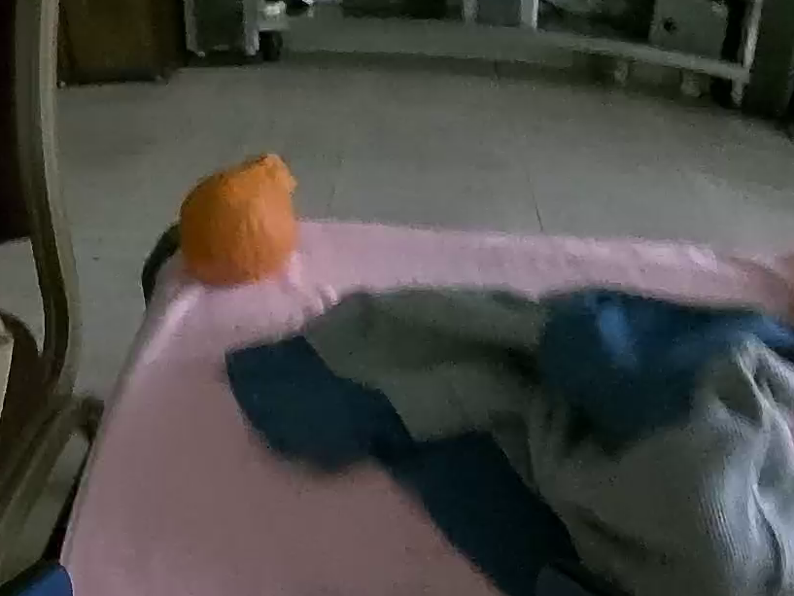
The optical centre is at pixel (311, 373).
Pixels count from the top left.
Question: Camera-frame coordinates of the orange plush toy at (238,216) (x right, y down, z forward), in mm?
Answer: (-58, -137, 537)

